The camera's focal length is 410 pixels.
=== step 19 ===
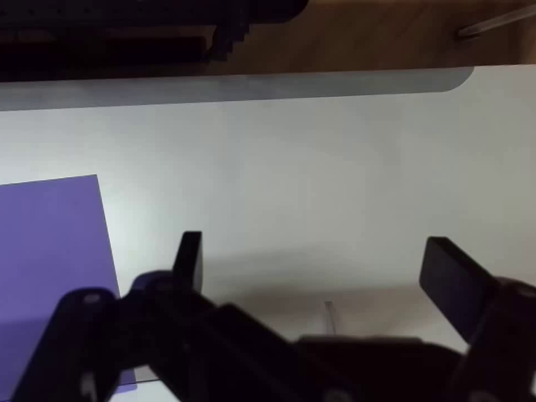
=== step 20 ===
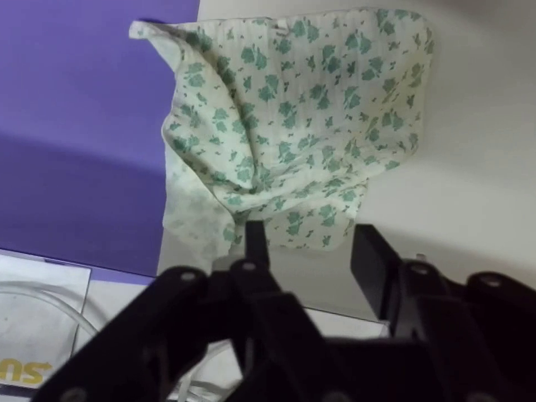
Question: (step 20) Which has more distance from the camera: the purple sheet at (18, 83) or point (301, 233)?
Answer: point (301, 233)

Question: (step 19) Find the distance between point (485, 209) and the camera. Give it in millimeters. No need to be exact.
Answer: 697 mm

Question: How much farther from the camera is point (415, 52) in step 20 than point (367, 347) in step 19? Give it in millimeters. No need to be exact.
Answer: 334 mm

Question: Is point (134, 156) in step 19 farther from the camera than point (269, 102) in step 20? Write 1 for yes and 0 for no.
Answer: 1

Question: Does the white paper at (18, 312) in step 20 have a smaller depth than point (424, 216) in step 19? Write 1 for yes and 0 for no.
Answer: 1

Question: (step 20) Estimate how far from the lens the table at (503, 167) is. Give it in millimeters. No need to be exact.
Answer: 499 mm

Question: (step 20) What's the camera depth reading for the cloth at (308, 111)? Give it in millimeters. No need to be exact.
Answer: 424 mm

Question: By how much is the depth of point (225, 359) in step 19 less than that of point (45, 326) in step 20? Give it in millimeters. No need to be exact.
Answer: 346 mm

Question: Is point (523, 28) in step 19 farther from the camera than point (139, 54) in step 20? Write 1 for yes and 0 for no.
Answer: 1

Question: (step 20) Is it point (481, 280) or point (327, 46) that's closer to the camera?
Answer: point (481, 280)

